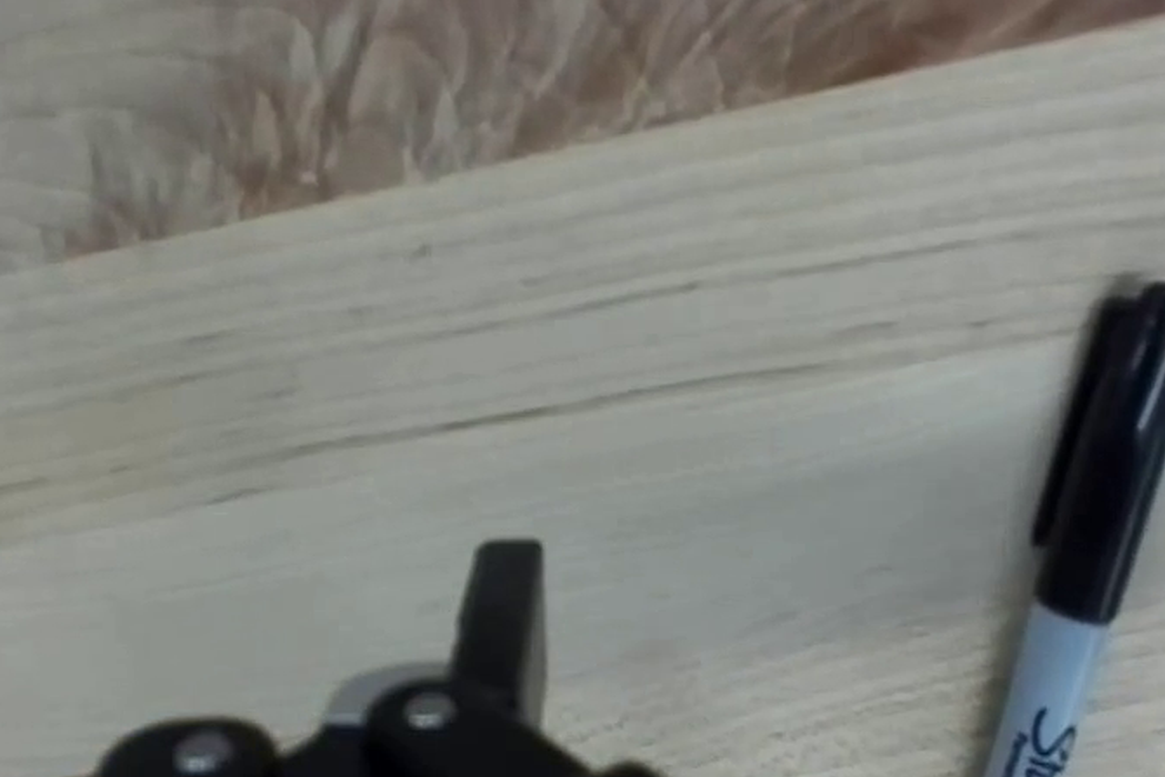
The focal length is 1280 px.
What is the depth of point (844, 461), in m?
0.201
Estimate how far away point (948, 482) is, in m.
0.201
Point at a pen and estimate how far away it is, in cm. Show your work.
Location: (1111, 447)
Endpoints: (1039, 564), (1124, 590)
Apparent span = √((1124 - 1039)² + (590 - 564)²) = 89 px
True span ≈ 1.3 cm
Depth = focal length × true span / apparent span = 1280 × 1.3 / 89 = 18.7 cm
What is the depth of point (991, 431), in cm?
19.9
